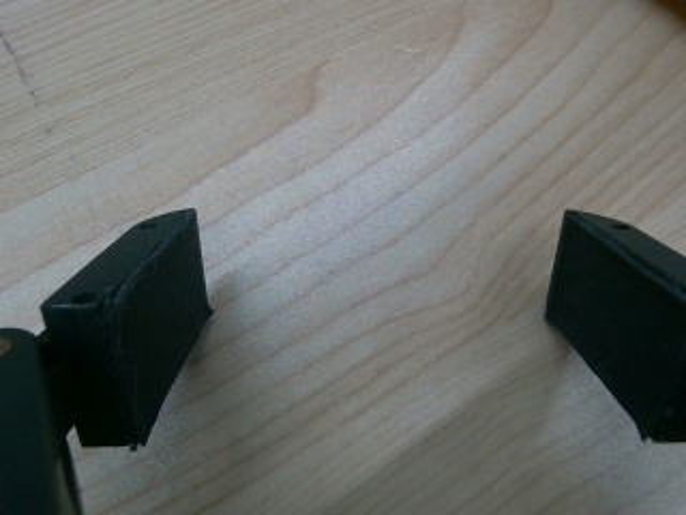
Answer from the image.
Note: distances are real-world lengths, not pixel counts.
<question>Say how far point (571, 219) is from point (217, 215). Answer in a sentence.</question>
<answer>The vector from point (571, 219) to point (217, 215) has a length of 8.4cm.</answer>
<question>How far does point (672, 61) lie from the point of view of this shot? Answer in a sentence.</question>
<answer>From where the picture was taken, point (672, 61) is about 14.6cm away.</answer>
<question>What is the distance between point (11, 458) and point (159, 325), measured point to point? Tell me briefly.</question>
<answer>distance from point (11, 458) to point (159, 325) is roughly 3.1cm</answer>
